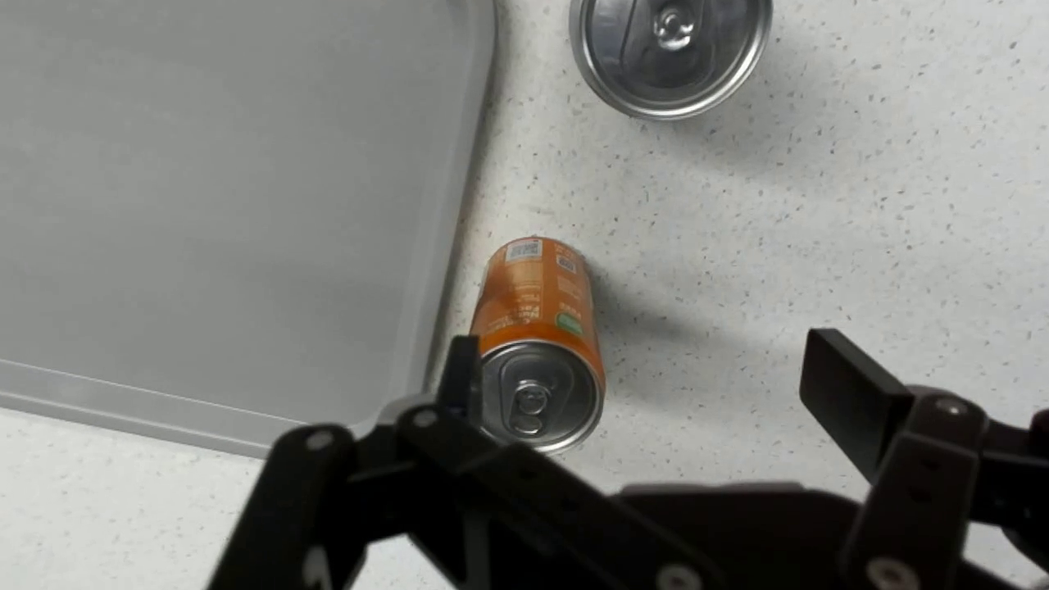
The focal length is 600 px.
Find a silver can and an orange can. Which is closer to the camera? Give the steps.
Silver can: at (668, 52), depth: about 17.0 cm
Orange can: at (533, 316), depth: about 22.7 cm
Compare the depths: 17.0 < 22.7
Closer: silver can
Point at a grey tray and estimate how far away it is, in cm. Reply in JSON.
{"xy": [238, 133], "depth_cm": 28.3}
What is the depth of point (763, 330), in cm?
32.7
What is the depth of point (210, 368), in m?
0.340
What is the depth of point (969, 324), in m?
0.323
